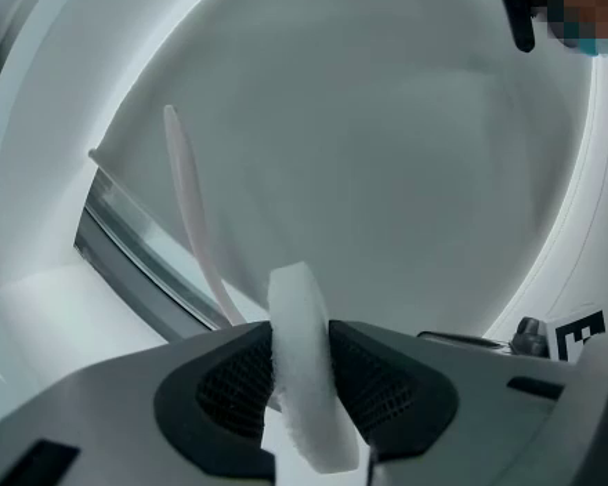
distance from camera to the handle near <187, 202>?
26.5cm.
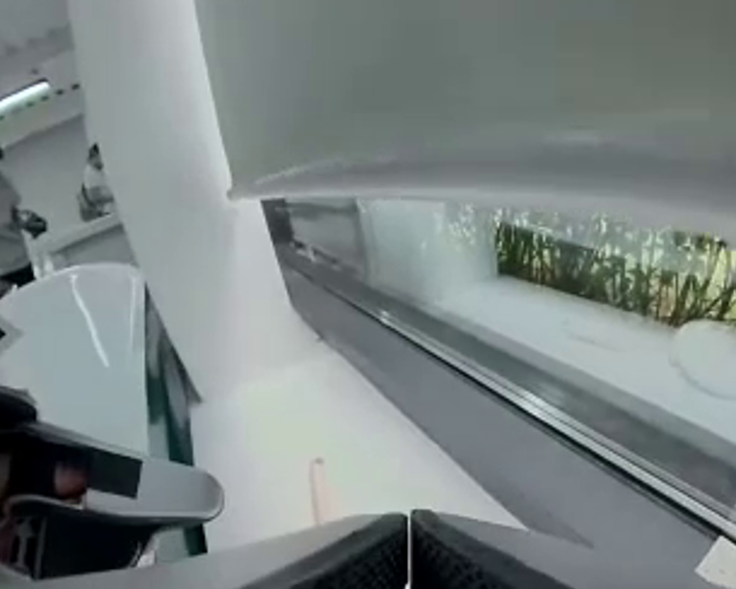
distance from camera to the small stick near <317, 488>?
35.3cm.
